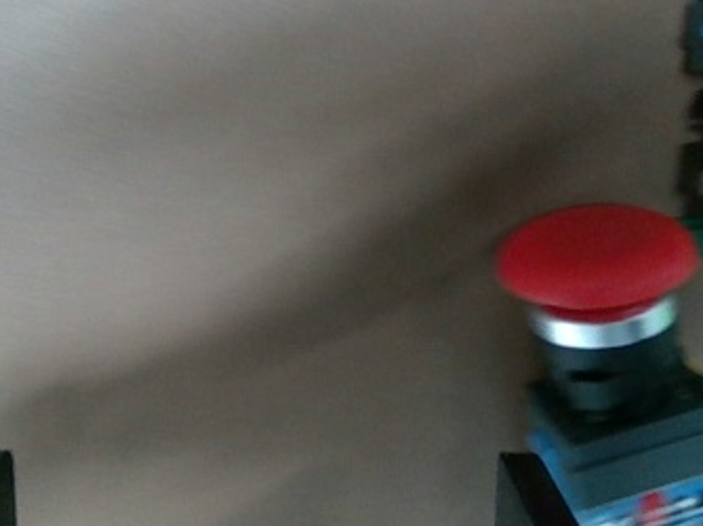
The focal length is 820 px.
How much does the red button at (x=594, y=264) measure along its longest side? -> 1.5 in
